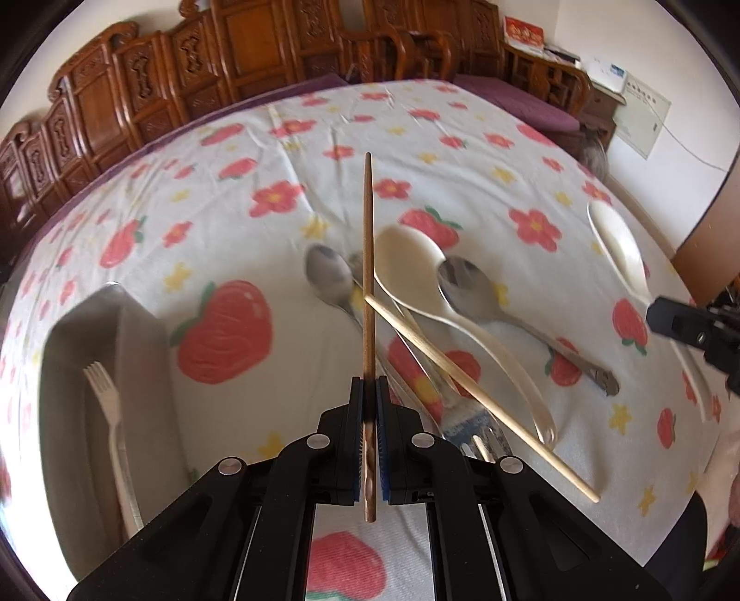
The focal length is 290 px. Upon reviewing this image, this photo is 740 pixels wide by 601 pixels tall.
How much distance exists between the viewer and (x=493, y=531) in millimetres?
54

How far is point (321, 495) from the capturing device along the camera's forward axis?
65 millimetres

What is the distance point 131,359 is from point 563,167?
492mm

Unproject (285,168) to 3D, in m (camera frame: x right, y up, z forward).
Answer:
(-0.092, 0.158, 0.270)

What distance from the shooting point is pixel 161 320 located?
0.594 ft

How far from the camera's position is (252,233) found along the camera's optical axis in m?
0.220

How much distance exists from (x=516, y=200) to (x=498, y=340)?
0.528 ft

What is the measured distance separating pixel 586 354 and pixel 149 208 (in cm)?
47.6

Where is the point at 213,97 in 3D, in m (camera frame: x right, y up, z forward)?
(-0.595, 0.832, 0.723)

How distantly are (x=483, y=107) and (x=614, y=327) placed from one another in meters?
0.445

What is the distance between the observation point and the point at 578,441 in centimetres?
13.0

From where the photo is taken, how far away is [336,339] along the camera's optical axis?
17.1 centimetres

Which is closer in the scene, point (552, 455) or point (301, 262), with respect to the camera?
point (552, 455)

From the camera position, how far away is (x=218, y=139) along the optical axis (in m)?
0.340

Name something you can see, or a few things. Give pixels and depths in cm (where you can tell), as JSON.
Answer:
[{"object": "dark brown chopstick", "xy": [368, 254]}, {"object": "white fork", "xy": [109, 407]}, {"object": "metal fork", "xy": [481, 435], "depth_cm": 13.0}, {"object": "cream spoon", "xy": [410, 268], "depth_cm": 17.2}, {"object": "pale chopstick", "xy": [479, 395]}, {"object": "grey tray", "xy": [134, 333], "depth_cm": 13.1}]

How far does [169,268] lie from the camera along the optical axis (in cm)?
20.7

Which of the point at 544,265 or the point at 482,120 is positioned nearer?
the point at 544,265

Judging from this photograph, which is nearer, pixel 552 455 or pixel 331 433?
pixel 331 433
